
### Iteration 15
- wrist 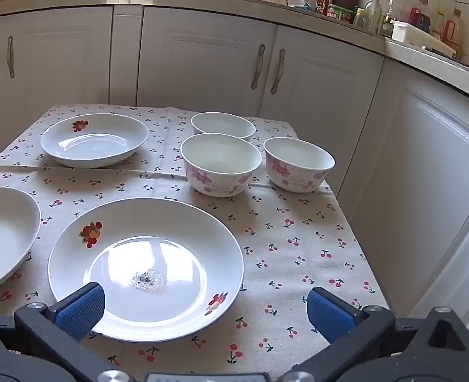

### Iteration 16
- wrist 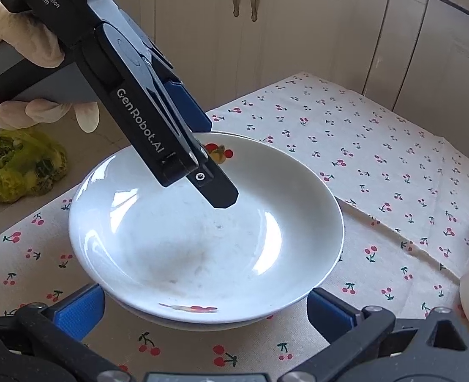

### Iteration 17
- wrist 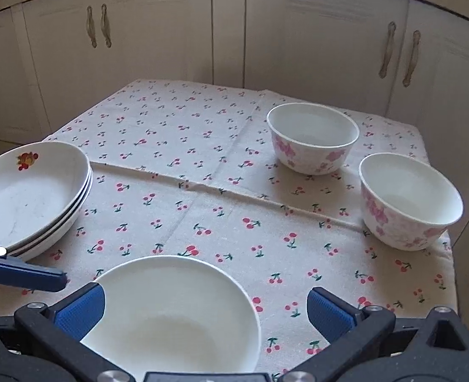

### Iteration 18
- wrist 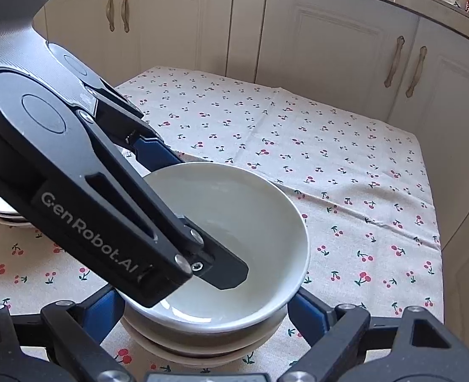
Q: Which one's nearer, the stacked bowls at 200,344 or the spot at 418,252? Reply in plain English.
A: Of the two, the stacked bowls at 200,344 and the spot at 418,252, the one nearest the camera is the stacked bowls at 200,344.
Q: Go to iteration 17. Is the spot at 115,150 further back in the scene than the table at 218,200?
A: yes
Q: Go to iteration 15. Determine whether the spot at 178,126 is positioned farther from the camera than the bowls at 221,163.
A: yes
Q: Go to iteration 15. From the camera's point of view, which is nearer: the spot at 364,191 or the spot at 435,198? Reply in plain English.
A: Between the spot at 435,198 and the spot at 364,191, the nearer to the camera turns out to be the spot at 435,198.
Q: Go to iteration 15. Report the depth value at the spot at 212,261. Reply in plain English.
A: From where the picture was taken, the spot at 212,261 is about 30.5 cm away.
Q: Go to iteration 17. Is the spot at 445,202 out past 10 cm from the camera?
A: yes
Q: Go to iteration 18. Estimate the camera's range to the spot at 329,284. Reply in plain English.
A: From the lens, the spot at 329,284 is about 25.9 cm away.
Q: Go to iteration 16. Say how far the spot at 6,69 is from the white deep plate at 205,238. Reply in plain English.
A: The real-world distance between the spot at 6,69 and the white deep plate at 205,238 is approximately 16.6 cm.
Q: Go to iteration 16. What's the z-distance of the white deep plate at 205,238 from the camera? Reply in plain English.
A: Along the camera's viewing axis, the white deep plate at 205,238 is 19.6 cm out.
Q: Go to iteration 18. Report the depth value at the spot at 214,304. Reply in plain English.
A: The depth of the spot at 214,304 is 16.8 cm.
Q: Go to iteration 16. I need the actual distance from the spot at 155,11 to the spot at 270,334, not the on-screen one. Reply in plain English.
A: As the crow flies, the spot at 155,11 to the spot at 270,334 is 109.7 cm.
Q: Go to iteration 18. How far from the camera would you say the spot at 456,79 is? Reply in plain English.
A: The camera sees the spot at 456,79 at a depth of 60.9 cm.
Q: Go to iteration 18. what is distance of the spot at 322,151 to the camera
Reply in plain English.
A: By my estimate, the spot at 322,151 is 43.3 cm from the camera.
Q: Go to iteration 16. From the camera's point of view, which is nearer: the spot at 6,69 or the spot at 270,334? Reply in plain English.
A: Of the spot at 6,69 and the spot at 270,334, the shallower in depth is the spot at 6,69.
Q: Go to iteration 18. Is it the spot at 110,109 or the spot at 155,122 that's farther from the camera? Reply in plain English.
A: Measured from the camera, the farther of the spot at 110,109 and the spot at 155,122 is the spot at 155,122.
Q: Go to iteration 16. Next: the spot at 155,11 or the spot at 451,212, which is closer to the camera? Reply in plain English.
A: Measured from the camera, the closer of the spot at 155,11 and the spot at 451,212 is the spot at 451,212.
